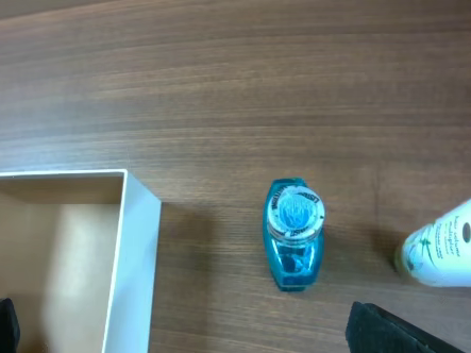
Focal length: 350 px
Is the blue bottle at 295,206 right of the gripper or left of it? right
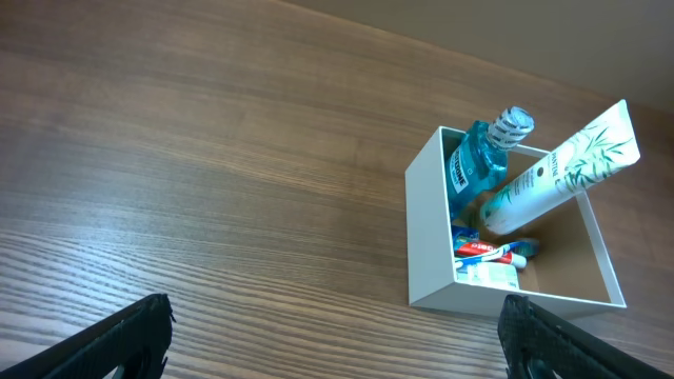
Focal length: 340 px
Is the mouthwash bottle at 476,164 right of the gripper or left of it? right
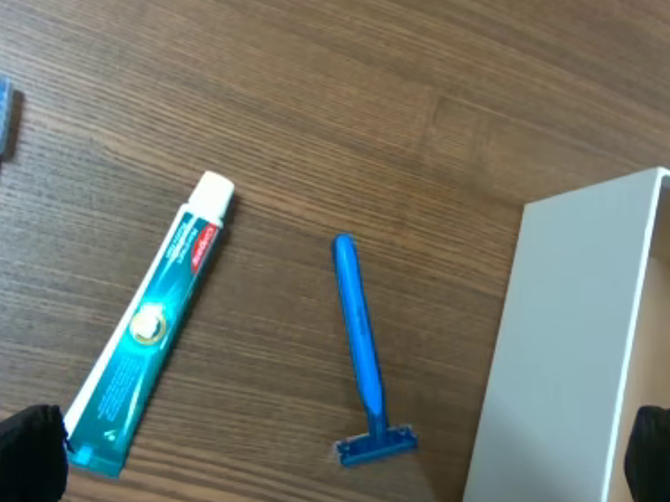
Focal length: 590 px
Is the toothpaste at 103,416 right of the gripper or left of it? left
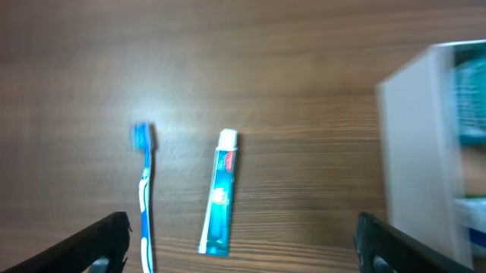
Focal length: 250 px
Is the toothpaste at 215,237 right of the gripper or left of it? left
